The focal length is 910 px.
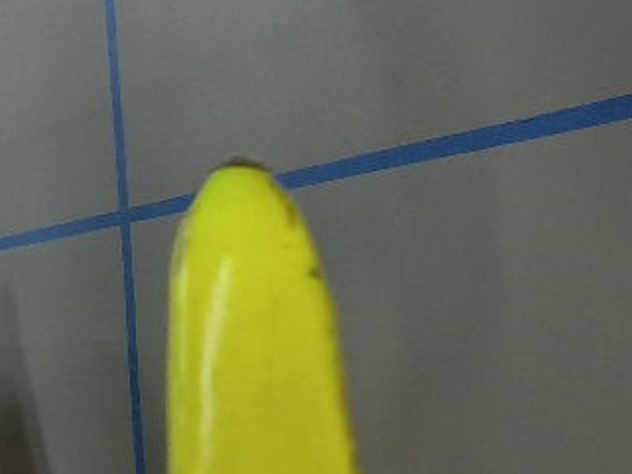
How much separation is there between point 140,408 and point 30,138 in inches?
9.27

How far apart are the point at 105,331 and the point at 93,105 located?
160mm

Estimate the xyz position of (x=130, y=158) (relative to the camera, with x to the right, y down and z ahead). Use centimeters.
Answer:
(-12.5, -5.3, 60.7)

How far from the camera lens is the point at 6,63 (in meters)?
0.716

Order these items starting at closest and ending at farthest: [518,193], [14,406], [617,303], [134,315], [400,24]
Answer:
[617,303] → [518,193] → [400,24] → [134,315] → [14,406]

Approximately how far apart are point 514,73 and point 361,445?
0.203m

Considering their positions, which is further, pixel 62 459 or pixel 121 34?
pixel 62 459

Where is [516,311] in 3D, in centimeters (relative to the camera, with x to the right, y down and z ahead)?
(9.0, 3.3, 41.3)

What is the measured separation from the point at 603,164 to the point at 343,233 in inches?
5.75

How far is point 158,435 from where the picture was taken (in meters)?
0.586

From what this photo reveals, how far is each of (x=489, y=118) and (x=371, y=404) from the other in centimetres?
15.7

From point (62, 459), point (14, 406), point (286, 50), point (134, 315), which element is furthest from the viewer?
point (14, 406)

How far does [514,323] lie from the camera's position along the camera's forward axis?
413 mm

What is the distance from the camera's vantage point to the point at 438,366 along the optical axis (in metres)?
0.442

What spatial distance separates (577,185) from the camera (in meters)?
0.392

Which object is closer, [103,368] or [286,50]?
[286,50]

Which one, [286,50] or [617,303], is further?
[286,50]

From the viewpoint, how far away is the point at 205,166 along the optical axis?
0.554 metres

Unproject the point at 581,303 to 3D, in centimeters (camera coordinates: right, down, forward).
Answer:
(11.3, 2.8, 39.2)

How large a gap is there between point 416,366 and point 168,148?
228mm

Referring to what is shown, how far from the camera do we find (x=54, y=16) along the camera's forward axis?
671 mm

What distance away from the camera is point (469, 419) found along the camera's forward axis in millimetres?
430

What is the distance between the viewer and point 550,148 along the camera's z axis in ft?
1.314
